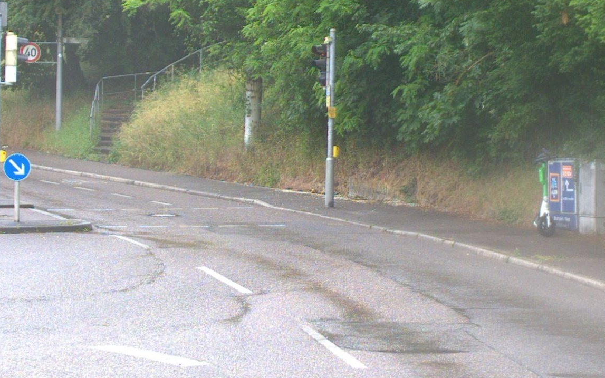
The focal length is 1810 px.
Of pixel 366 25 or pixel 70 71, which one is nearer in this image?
pixel 366 25

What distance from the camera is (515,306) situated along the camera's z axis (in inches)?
694

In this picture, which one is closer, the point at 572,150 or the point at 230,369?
the point at 230,369

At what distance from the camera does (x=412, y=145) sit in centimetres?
3618

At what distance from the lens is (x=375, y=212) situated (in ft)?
106

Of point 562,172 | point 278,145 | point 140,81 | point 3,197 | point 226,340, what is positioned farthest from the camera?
point 140,81

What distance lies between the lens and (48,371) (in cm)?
1262

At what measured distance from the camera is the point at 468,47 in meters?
33.1

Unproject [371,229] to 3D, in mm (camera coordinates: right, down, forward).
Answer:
(1135, 660, 29786)

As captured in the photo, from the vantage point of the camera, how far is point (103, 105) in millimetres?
53218

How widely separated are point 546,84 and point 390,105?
868 centimetres

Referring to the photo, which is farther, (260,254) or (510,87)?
(510,87)

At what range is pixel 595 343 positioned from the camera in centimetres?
1484

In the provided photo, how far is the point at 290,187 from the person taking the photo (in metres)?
38.4

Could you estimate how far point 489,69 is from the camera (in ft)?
100

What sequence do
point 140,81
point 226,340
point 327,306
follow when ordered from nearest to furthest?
point 226,340 < point 327,306 < point 140,81

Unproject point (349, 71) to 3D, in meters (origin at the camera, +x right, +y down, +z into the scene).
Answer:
(0.88, -2.18, 33.65)

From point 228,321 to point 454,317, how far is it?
2.12 metres

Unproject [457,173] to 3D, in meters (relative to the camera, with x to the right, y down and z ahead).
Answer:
(2.91, -0.28, 33.86)

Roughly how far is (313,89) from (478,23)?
8.07 m

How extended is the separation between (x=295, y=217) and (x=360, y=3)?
15.6 ft

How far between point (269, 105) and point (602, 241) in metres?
17.7

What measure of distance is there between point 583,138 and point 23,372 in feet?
63.2
